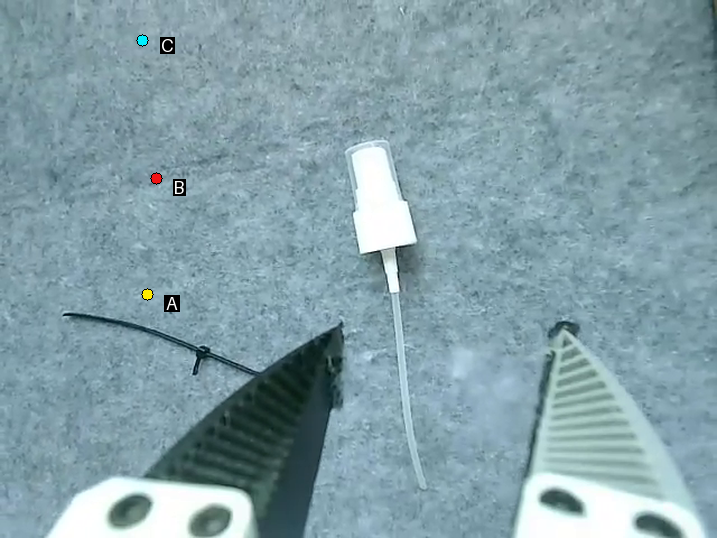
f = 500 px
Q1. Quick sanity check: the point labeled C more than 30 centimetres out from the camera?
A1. no

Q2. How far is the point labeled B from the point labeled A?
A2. 5.4 centimetres

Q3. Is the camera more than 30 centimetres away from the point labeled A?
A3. no

